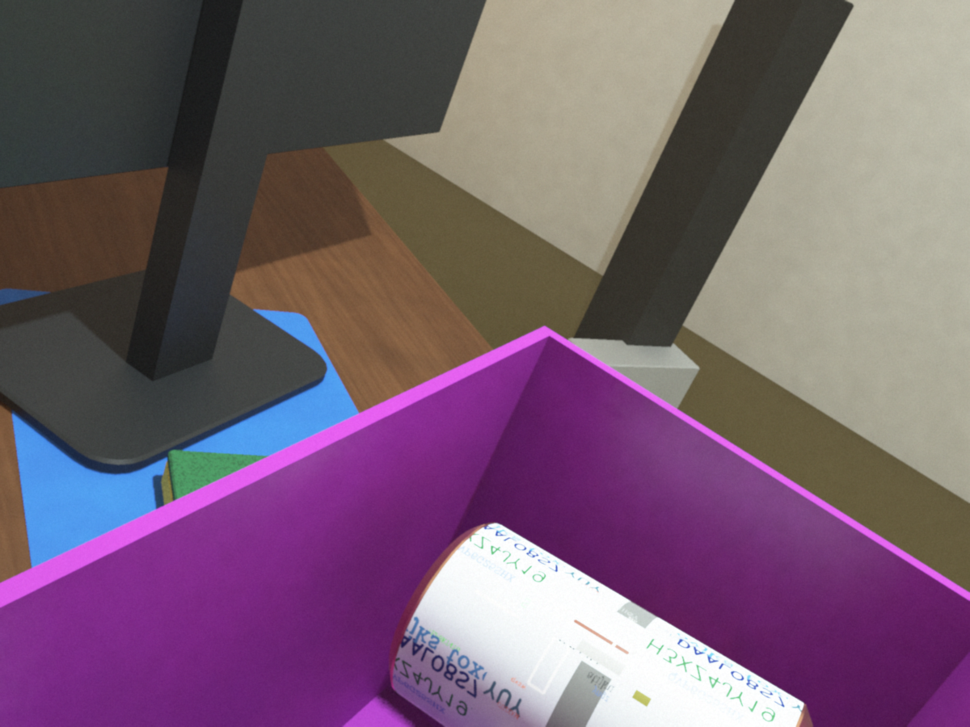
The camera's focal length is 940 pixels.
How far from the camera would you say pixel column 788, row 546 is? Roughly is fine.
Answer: 35 cm.
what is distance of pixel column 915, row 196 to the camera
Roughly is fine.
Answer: 312 cm.
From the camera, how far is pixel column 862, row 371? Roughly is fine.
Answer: 334 cm.
